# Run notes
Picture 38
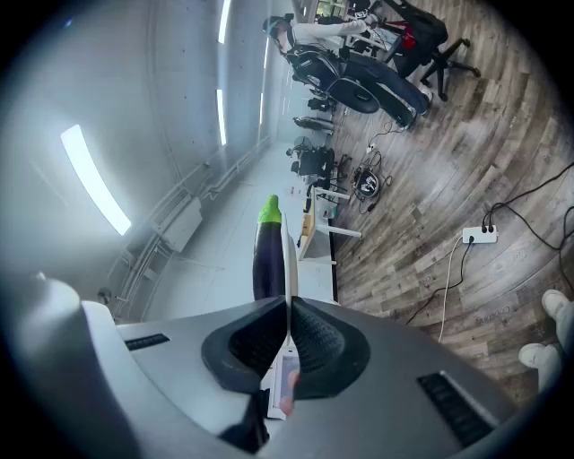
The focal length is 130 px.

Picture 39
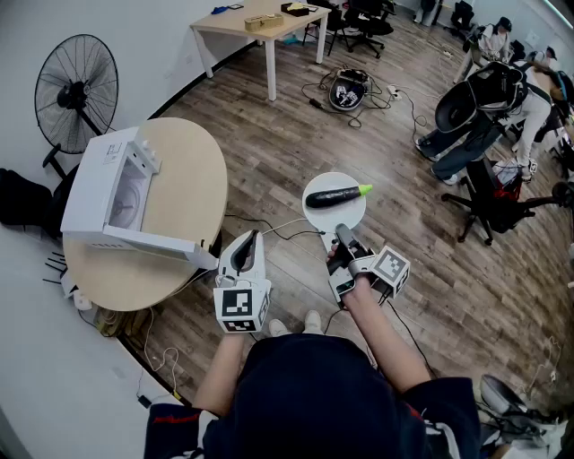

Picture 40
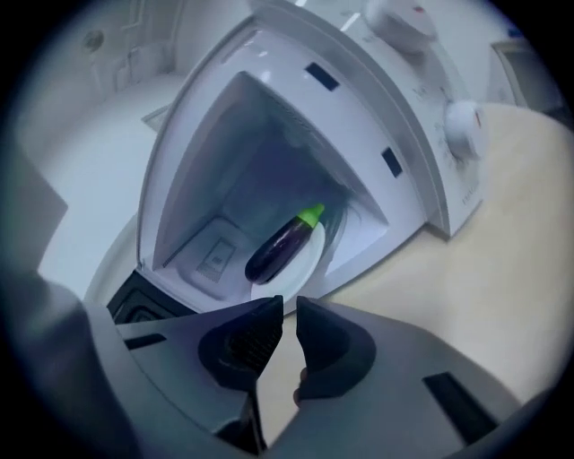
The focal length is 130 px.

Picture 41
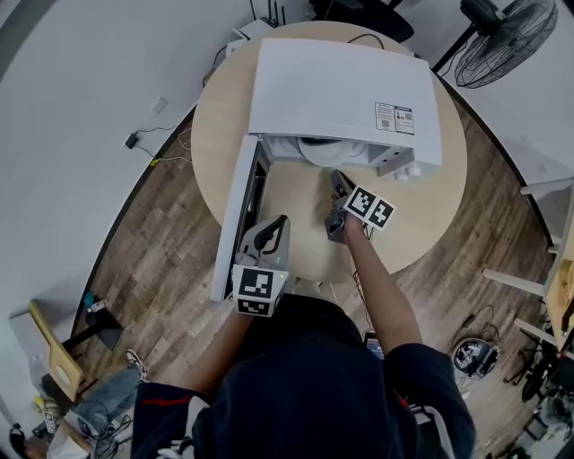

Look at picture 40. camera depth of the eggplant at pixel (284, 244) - 0.2 m
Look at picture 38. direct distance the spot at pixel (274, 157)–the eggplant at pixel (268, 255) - 6.5 m
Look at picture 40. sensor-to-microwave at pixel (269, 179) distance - 0.3 m
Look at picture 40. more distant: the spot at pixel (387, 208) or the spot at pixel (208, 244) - the spot at pixel (208, 244)
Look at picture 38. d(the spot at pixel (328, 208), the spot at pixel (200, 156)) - 3.6 m
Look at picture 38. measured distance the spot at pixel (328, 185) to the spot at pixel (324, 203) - 0.5 m
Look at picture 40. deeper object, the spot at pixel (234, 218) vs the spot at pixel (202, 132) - the spot at pixel (234, 218)
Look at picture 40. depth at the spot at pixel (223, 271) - 0.3 m
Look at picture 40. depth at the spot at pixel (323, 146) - 0.1 m
